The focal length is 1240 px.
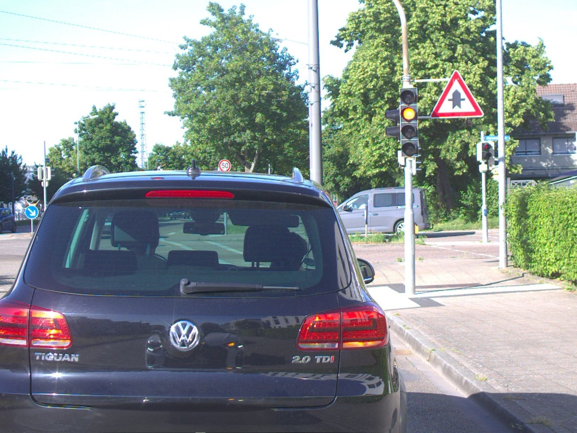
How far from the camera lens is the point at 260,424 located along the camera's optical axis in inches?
184

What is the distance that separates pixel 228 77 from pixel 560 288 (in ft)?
162

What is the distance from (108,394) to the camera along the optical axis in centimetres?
474

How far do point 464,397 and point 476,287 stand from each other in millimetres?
10732

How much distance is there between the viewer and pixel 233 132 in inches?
2704

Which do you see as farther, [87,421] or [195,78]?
[195,78]

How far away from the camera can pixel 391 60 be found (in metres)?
49.2

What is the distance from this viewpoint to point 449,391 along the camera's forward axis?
10451mm

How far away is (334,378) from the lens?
4699 millimetres

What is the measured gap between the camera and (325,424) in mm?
4681

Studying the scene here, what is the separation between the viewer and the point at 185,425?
467 centimetres

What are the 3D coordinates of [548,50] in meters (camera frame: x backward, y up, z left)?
(-51.14, 6.79, -10.73)

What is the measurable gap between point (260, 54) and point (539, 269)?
45.8m

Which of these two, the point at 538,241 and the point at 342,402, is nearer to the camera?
the point at 342,402

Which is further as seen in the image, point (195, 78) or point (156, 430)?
point (195, 78)

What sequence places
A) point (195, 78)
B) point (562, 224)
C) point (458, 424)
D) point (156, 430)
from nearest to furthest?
point (156, 430) → point (458, 424) → point (562, 224) → point (195, 78)

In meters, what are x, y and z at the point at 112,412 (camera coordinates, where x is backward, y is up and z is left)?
(-4.58, -0.72, 0.65)

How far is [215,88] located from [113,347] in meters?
67.9

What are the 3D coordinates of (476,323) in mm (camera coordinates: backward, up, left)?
(-14518, -1243, -2199)

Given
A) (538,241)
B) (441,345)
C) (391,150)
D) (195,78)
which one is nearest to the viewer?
(441,345)

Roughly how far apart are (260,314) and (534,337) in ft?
28.8

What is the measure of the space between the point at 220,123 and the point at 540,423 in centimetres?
5954

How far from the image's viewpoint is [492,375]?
34.0 feet
